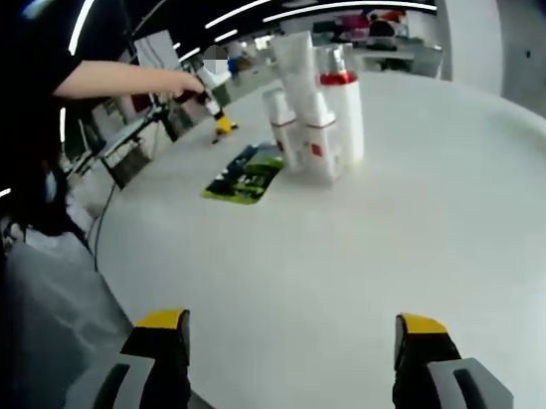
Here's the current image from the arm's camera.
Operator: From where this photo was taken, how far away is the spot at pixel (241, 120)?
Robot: ~0.570 metres.
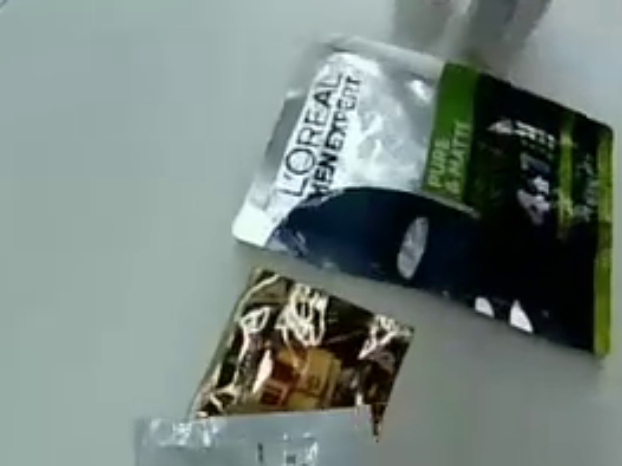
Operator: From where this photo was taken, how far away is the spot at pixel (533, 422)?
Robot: ~0.166 metres.
